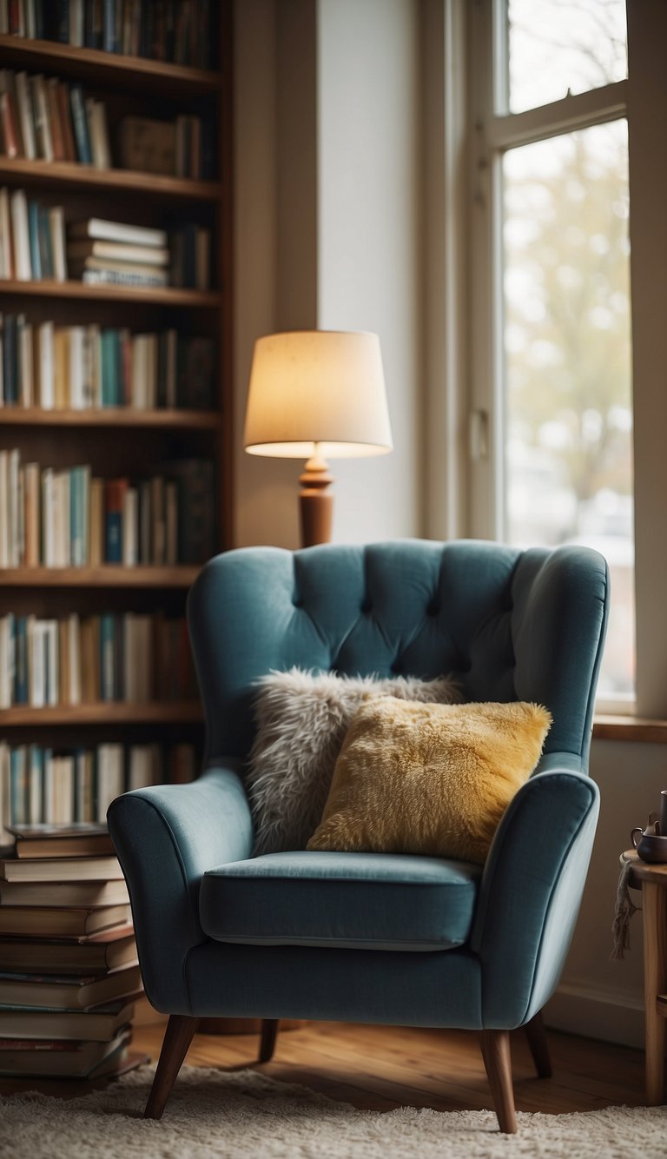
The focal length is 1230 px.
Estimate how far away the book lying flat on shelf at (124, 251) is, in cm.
325.2
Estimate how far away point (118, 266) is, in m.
3.25
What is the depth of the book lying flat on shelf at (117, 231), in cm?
324.6
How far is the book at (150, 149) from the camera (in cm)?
335.0
